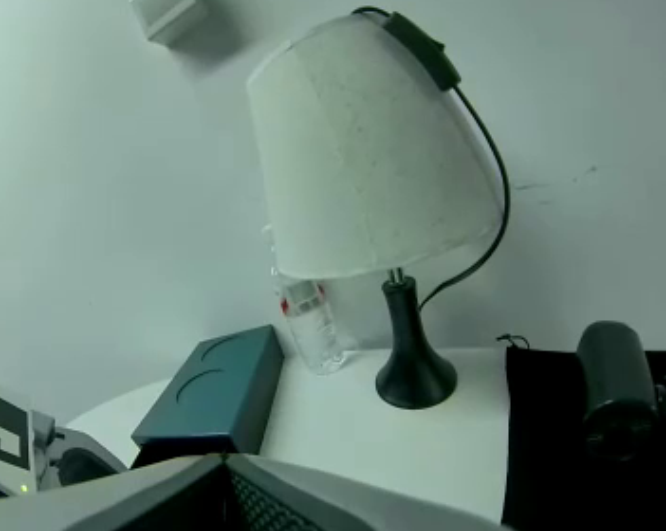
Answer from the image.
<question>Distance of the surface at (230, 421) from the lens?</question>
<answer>Roughly 25.7 cm from the viewpoint.</answer>
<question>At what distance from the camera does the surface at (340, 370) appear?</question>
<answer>Estimated at 41.6 cm.</answer>
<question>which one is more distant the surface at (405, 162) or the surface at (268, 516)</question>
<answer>That would be the surface at (405, 162).</answer>
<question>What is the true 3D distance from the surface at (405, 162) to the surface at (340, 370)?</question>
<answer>Close to 31.7 cm.</answer>
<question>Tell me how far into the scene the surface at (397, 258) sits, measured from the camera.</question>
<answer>Looks like 19.1 cm.</answer>
